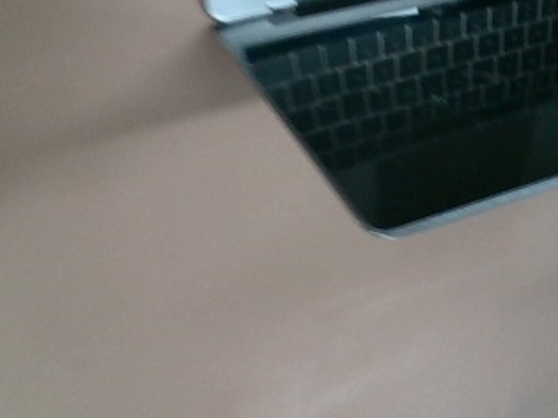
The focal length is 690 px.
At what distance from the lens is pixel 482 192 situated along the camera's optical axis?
0.762ft

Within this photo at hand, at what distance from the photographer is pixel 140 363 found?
0.51 metres

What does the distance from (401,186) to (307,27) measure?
0.525 ft

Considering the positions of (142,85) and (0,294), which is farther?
(0,294)

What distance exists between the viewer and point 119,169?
414 millimetres

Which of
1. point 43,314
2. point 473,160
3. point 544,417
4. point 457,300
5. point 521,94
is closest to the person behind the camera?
point 473,160

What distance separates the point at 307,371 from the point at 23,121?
32.2cm

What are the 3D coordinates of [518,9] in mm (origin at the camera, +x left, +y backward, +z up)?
(-127, -360, 106)

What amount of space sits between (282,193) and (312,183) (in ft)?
0.07

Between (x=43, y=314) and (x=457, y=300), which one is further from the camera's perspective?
(x=457, y=300)

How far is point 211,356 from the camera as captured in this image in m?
0.53

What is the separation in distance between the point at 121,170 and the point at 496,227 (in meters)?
0.31

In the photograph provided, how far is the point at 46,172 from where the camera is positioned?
40.0 cm

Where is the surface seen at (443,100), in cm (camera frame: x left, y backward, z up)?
(-6.9, -28.7, 4.6)

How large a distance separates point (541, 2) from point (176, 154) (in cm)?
22.5

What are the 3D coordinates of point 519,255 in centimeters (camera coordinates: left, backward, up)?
(-21.2, -59.5, -4.1)

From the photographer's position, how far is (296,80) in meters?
0.31

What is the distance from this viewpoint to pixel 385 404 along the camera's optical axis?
0.66 metres

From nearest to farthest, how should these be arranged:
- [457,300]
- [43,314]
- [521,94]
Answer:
[521,94]
[43,314]
[457,300]

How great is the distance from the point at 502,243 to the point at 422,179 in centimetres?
36.6

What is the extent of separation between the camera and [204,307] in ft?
1.65

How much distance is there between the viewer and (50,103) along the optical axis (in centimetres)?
37.7

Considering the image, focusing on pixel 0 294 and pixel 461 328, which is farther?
pixel 461 328
